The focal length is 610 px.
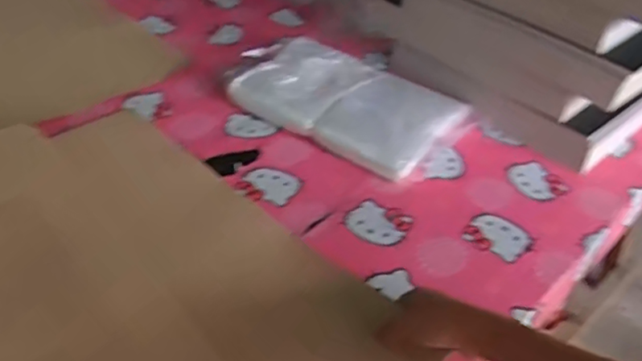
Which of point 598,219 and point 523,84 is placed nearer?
point 598,219

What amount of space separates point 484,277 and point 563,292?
10.2 centimetres

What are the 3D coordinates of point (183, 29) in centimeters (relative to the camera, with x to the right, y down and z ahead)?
(-28.0, -30.8, 124.9)

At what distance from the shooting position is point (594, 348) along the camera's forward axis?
1.687 metres

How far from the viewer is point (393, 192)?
83.3 cm

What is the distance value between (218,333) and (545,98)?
614 mm

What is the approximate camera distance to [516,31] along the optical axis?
89.6 cm

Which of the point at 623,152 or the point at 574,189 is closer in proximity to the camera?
the point at 574,189

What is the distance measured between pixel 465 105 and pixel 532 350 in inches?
22.68

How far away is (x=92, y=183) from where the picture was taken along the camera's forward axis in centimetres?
77.3

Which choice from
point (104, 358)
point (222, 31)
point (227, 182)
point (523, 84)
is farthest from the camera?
point (222, 31)

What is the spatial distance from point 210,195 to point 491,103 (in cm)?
48.3

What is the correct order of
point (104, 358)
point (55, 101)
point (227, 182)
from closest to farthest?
point (104, 358)
point (227, 182)
point (55, 101)

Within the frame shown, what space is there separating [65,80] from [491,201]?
0.741 metres

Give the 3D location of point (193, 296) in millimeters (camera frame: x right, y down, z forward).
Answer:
(-127, 115, 608)

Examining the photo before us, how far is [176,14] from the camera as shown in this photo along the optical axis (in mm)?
1266

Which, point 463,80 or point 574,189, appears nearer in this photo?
point 574,189

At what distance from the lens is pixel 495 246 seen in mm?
783

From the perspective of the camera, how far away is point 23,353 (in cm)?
59.1

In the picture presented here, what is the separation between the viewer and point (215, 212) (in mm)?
755

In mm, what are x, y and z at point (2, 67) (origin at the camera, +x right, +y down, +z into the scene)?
(-532, -189, 1022)

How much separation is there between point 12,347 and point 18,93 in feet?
1.890

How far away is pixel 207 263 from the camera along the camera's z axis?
0.656 meters
